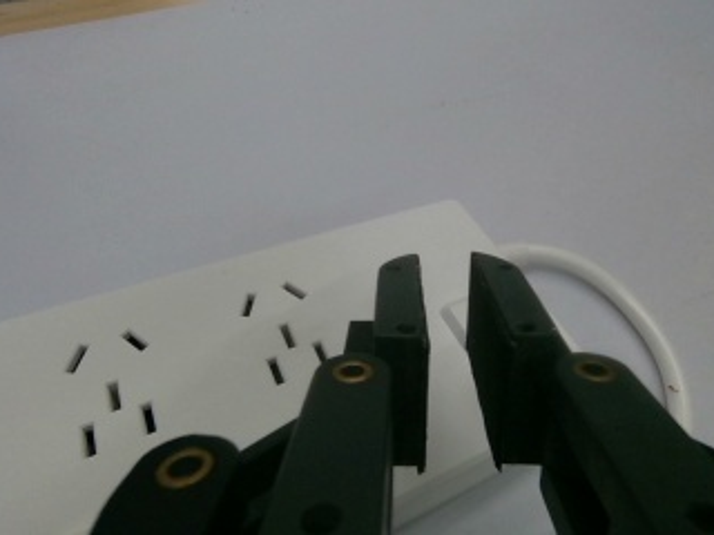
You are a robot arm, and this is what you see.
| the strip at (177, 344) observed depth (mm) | 131 |
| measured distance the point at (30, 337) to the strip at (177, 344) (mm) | 37 |
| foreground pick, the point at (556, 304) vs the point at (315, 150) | point at (556, 304) |
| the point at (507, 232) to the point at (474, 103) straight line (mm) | 102 |
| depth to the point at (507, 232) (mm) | 198 |
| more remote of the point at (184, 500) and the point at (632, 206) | point at (632, 206) |
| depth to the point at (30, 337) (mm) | 130 |
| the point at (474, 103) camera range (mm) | 265 |
